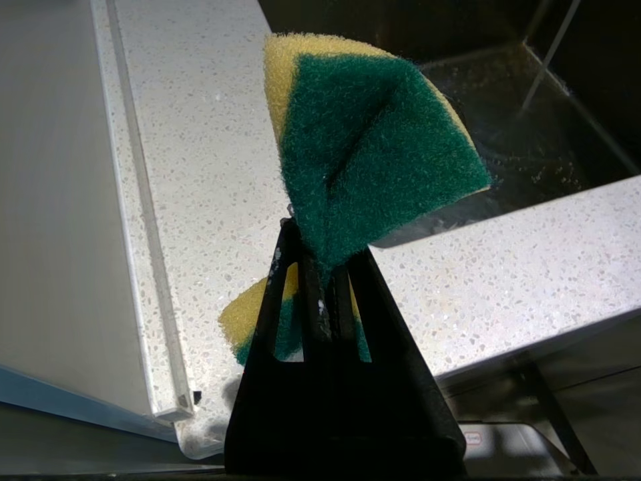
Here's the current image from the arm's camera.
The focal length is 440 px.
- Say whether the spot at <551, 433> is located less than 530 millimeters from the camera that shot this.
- No.
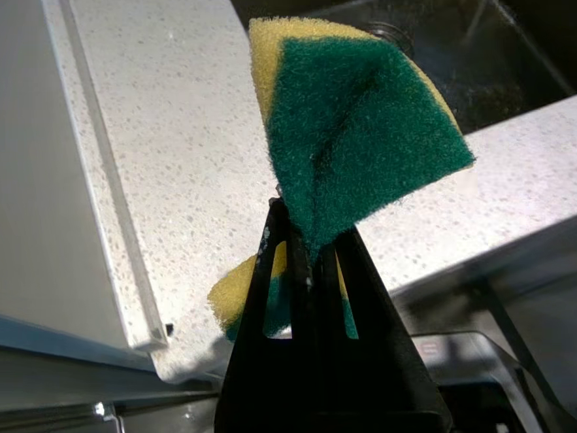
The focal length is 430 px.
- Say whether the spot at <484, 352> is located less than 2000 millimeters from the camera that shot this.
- Yes.
